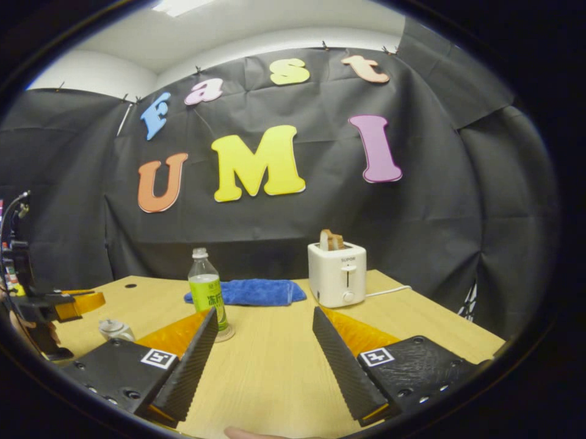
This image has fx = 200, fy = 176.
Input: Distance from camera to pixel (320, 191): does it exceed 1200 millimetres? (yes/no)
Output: no
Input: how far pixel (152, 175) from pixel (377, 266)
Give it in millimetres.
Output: 1182 millimetres
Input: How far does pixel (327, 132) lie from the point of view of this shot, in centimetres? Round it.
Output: 69 centimetres
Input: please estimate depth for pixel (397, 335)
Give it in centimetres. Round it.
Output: 27 centimetres
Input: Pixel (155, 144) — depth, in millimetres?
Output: 870 millimetres
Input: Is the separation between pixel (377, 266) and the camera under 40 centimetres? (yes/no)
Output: no
